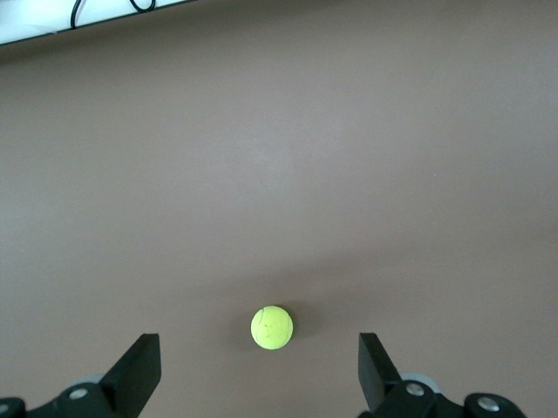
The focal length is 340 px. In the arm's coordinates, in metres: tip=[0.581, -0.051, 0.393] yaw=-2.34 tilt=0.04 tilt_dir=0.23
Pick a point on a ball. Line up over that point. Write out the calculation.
Ball: at (271, 326)
Spot straight below the gripper: (284, 234)
Error right in the picture ≈ -0.021 m
Error up in the picture ≈ -0.131 m
Picture right, in the arm's axes = (cos(yaw), sin(yaw)) = (cos(-2.34), sin(-2.34)) = (-0.696, -0.718)
Picture up, in the arm's axes = (-sin(yaw), cos(yaw)) = (0.718, -0.696)
Move = error right * picture right + error up * picture up = -0.021 * (-0.696, -0.718) + (-0.131) * (0.718, -0.696) = (-0.079, 0.106) m
Goal = tip + move = (0.581, -0.051) + (-0.079, 0.106) = (0.502, 0.055) m
Length of the move = sqrt((-0.079)^2 + 0.106^2) = 0.132 m
Lined up before moving (within 0.02 m)? 0.132 >= 0.02, so no
